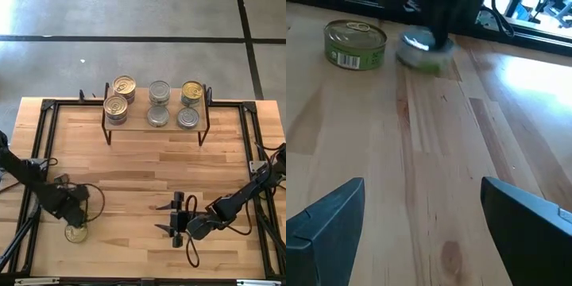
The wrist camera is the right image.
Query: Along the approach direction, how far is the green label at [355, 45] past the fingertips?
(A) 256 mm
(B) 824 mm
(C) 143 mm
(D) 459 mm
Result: (A) 256 mm
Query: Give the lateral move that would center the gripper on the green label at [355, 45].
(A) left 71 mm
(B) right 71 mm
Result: (A) left 71 mm
